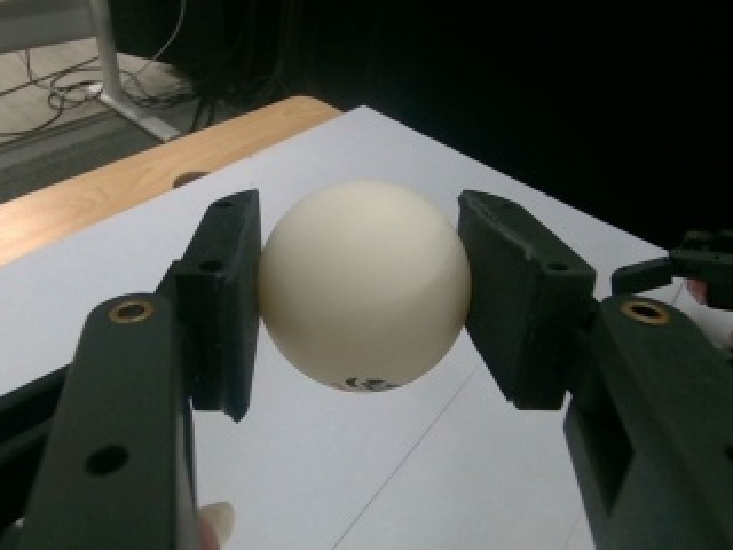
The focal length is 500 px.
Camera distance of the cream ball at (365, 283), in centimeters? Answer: Looks like 9.5 centimeters.
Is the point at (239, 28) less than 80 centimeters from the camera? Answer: no
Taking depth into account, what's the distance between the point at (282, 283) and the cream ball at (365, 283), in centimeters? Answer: Around 1.7 centimeters, point to point.
